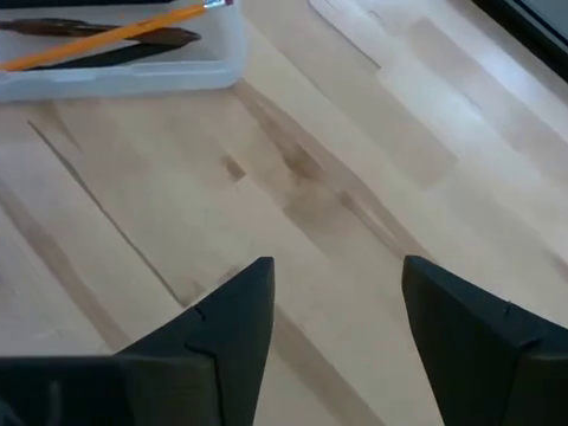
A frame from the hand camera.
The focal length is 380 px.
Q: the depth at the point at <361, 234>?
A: About 0.267 metres
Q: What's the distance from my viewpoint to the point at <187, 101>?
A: About 0.291 metres
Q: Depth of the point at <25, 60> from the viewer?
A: About 0.282 metres
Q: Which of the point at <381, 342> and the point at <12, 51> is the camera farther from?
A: The point at <12, 51>
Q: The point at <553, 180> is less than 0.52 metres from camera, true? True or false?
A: True
